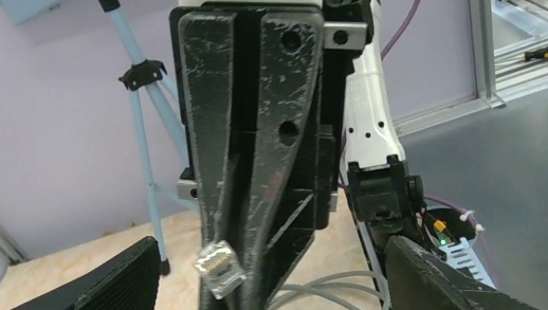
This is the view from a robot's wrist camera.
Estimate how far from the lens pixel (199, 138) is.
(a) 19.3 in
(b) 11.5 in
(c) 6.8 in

(c) 6.8 in

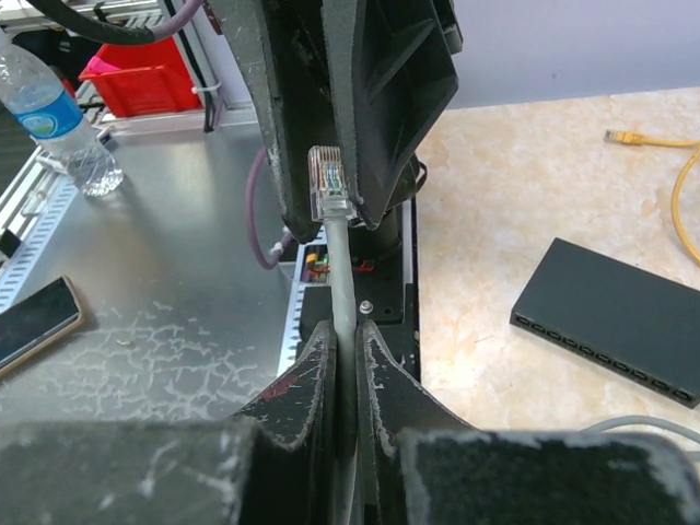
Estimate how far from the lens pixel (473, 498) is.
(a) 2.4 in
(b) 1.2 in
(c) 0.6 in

(b) 1.2 in

